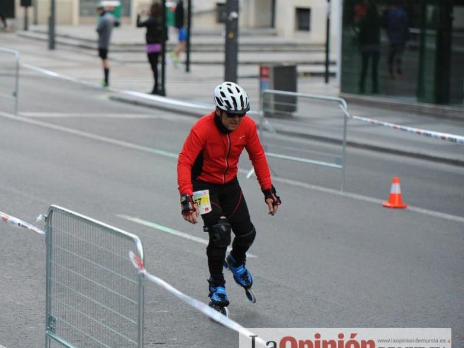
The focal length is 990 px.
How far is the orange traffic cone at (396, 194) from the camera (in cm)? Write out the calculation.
Opposite edges: (395, 176), (395, 208)
Real size ~ 39.3 cm
Size in pixels = 208 - 176 = 32 px
Depth = focal length * real size / size in pixels = 990 * 39.3 / 32 = 1215.8 cm
